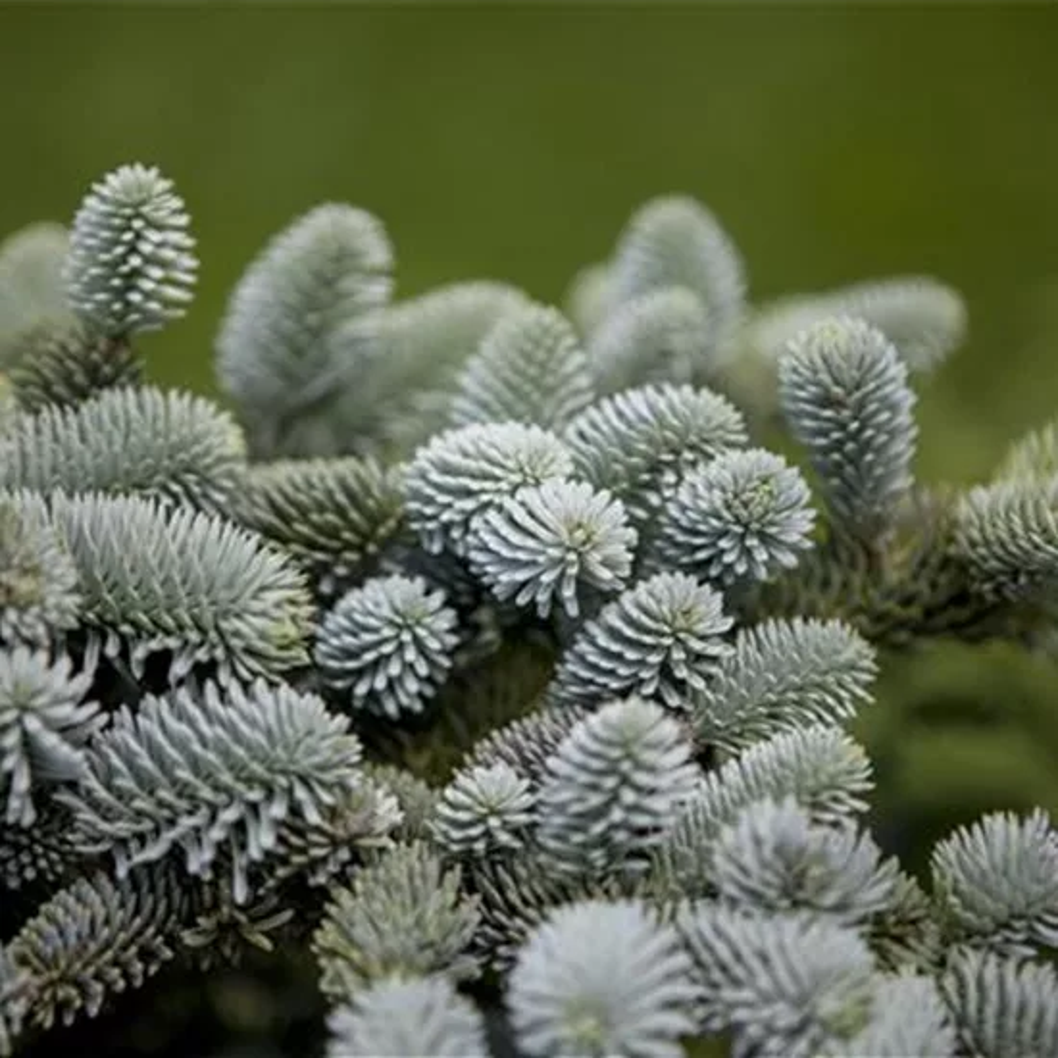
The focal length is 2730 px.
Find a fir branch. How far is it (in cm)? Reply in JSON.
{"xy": [212, 780], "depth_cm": 47.3}
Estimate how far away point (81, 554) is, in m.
0.494
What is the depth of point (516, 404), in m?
0.583
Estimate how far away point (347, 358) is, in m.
0.633
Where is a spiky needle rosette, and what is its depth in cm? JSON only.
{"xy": [853, 420], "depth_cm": 55.1}
